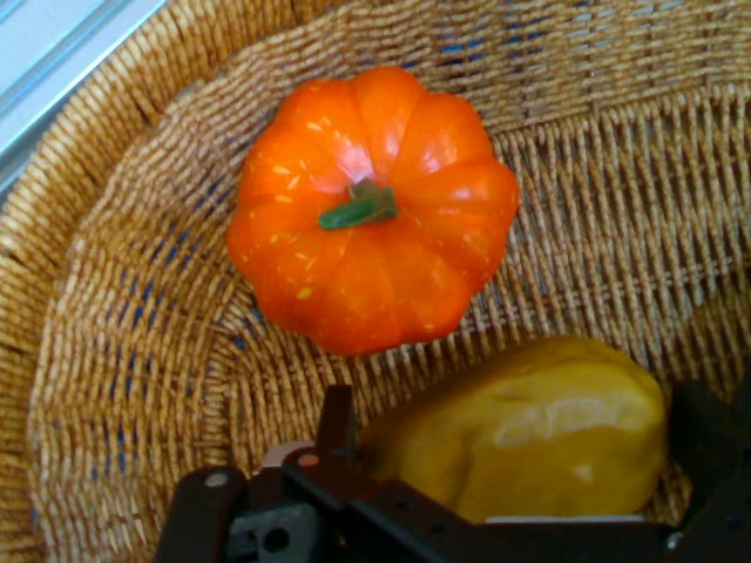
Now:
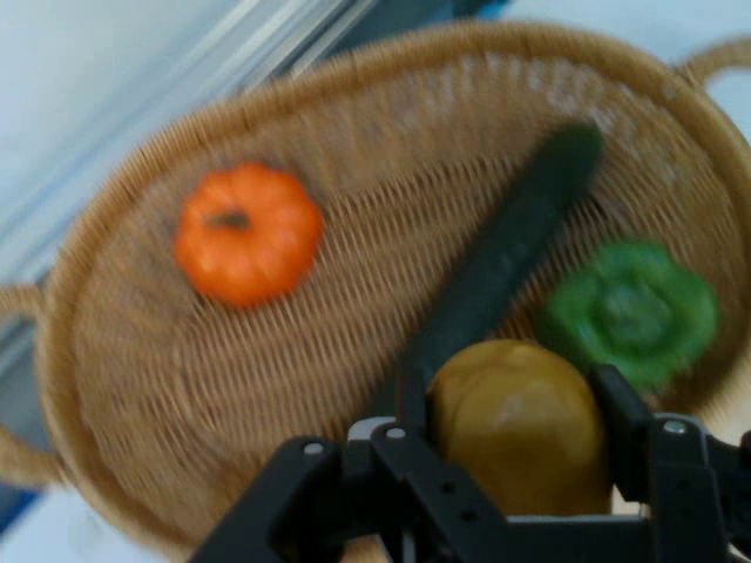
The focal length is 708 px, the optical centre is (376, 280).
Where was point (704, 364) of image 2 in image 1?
out of view
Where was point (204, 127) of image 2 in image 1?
out of view
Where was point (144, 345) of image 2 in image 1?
[160, 395]
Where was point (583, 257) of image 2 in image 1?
out of view
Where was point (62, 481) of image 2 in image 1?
out of view
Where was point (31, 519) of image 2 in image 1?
out of view
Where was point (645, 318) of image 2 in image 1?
out of view
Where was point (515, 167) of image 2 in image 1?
out of view
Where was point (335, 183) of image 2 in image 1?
[510, 107]
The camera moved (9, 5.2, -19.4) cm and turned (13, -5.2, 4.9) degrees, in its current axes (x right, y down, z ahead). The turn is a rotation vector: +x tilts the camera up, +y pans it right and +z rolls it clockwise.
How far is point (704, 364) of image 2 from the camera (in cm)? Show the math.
In image 1: out of view, so can't triangulate
Depth ≈ 33.5 cm
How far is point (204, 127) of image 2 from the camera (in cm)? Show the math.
In image 1: out of view, so can't triangulate
Depth ≈ 39.3 cm
